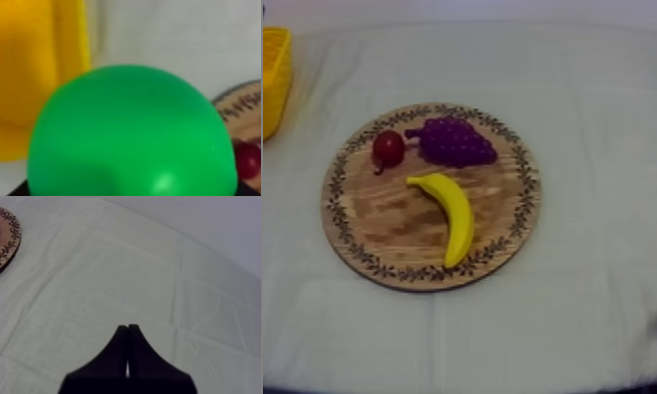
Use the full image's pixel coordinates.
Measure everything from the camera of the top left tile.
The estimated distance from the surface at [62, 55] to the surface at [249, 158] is 27.1 cm.
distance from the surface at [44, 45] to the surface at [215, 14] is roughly 24.9 cm
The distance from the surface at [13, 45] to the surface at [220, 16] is 29.6 cm.
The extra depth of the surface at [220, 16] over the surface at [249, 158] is 6.2 cm.
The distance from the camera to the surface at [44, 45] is 39.4 cm.
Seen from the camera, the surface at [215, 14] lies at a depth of 44.5 cm.
